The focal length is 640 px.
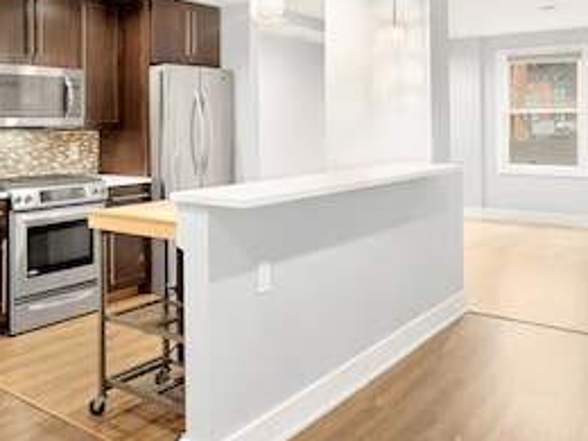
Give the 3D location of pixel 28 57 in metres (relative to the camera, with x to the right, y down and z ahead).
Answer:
(-1.91, -1.16, 4.26)

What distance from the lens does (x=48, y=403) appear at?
3118 mm

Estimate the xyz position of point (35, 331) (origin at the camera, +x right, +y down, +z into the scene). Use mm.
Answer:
(-1717, 716, 4156)

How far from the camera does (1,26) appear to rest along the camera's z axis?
406 cm

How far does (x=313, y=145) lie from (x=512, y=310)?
2660 millimetres

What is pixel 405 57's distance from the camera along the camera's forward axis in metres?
4.28

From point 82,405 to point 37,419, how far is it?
0.22m

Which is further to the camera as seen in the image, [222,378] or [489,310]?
[489,310]

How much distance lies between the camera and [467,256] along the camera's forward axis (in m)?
6.62

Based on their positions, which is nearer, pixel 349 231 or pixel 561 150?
pixel 349 231

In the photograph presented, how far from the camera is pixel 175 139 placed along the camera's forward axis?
4.96 metres

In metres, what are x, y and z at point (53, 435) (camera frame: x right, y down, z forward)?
(-1.06, 0.92, 2.82)

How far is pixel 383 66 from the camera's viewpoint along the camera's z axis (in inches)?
173

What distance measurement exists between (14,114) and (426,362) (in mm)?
3064

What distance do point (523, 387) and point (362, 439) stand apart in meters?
1.05

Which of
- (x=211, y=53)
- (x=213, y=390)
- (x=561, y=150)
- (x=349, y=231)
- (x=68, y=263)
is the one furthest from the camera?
(x=561, y=150)

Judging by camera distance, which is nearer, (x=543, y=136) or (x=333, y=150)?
(x=333, y=150)

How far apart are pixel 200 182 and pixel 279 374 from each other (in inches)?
105

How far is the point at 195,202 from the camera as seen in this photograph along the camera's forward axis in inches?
93.9

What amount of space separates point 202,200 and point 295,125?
4089 millimetres

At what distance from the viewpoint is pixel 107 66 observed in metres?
4.91

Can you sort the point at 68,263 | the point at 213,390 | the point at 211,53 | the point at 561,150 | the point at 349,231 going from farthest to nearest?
the point at 561,150, the point at 211,53, the point at 68,263, the point at 349,231, the point at 213,390

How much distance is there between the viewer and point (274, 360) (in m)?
2.80
